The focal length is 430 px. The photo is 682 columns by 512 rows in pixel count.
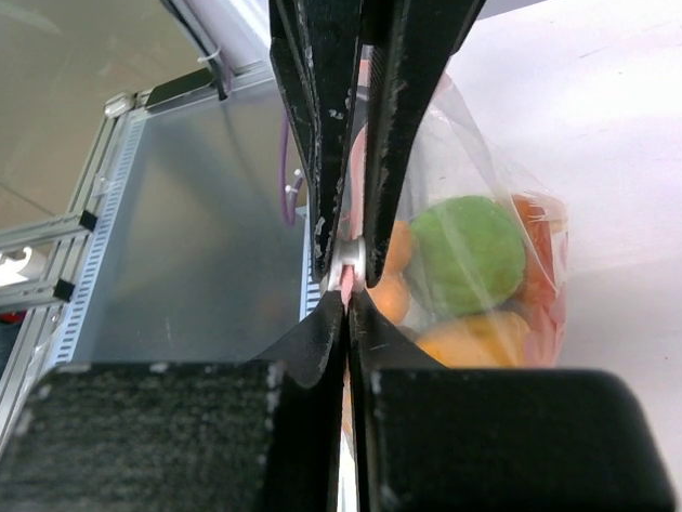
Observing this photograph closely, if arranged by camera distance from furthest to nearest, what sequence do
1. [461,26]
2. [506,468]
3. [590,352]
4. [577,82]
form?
[577,82]
[590,352]
[461,26]
[506,468]

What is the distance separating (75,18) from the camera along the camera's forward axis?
114.8 centimetres

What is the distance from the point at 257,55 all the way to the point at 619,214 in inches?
23.89

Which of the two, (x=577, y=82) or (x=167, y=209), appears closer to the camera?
(x=577, y=82)

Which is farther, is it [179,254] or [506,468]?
[179,254]

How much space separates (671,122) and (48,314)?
83.0 centimetres

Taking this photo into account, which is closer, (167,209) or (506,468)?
(506,468)

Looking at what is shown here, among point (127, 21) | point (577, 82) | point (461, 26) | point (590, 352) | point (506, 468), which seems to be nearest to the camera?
point (506, 468)

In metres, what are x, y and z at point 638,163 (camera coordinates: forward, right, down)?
(0.432, 0.309, -0.096)

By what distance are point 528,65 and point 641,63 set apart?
0.408 feet

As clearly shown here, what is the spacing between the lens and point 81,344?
57.1 cm

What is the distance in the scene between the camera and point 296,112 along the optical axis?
0.136 metres

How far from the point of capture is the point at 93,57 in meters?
1.190

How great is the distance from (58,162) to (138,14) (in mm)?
480

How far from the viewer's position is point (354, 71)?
107 mm

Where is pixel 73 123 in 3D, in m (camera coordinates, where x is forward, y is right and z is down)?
(1.235, -0.783, -0.386)

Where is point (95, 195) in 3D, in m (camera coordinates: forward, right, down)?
(0.708, -0.410, -0.101)

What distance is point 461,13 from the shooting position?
0.099 meters

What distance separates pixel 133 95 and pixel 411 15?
34.22 inches

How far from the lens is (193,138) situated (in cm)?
71.3

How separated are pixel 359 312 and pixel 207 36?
2.244 feet

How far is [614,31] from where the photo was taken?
1.719ft

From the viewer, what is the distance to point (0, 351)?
2.051 ft
